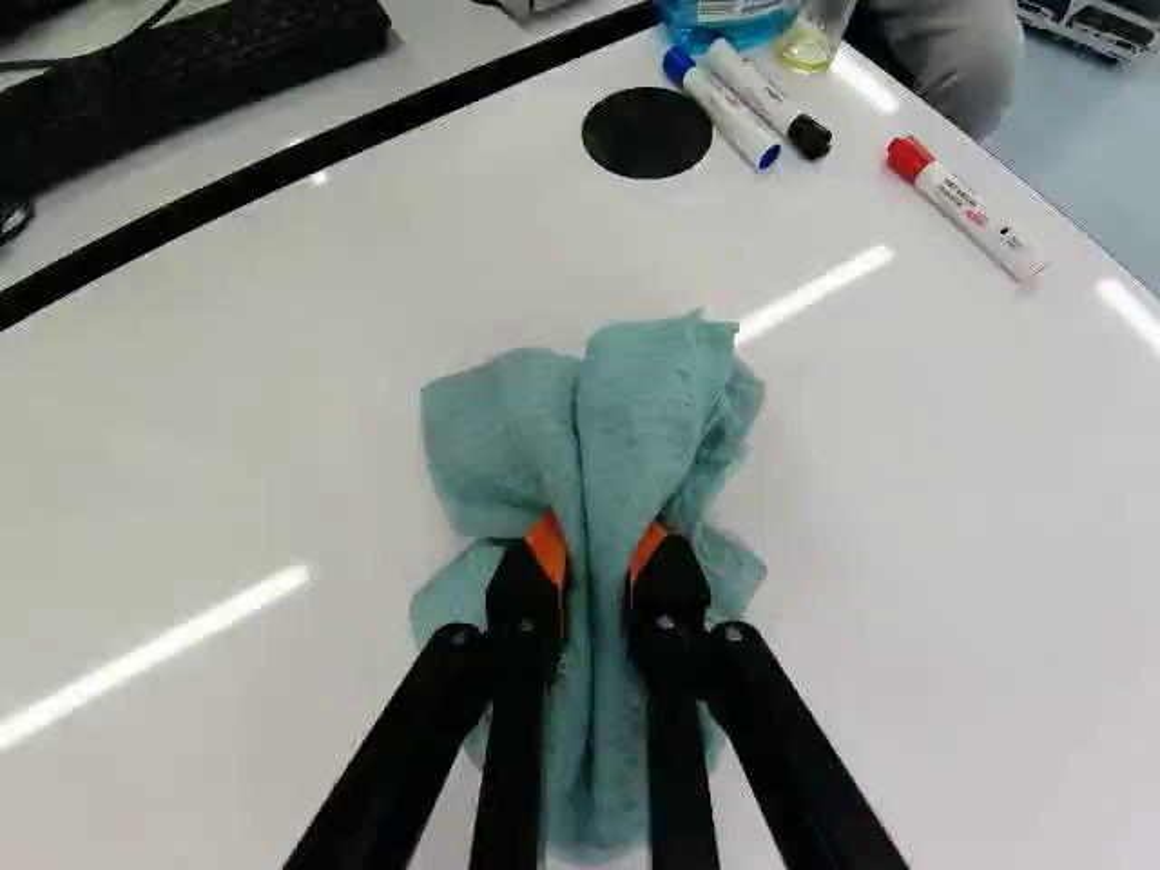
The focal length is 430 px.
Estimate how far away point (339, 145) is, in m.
0.31
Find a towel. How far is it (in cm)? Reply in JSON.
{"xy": [622, 435], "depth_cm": 13.3}
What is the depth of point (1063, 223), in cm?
27.0
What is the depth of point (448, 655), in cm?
11.7
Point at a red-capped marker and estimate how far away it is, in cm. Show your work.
Pixel: (908, 154)
Endpoints: (891, 142), (1035, 274)
Size in the image = √((1035 - 891)² + (274 - 142)²) = 195 px
Real size ≈ 12.1 cm
Depth = focal length × real size / size in the image = 430 × 12.1 / 195 = 26.7 cm
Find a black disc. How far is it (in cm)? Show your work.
Pixel: (642, 131)
Endpoints: (582, 133), (711, 133)
Size in the image = 711 - 582 = 129 px
Real size ≈ 8.9 cm
Depth = focal length × real size / size in the image = 430 × 8.9 / 129 = 29.7 cm
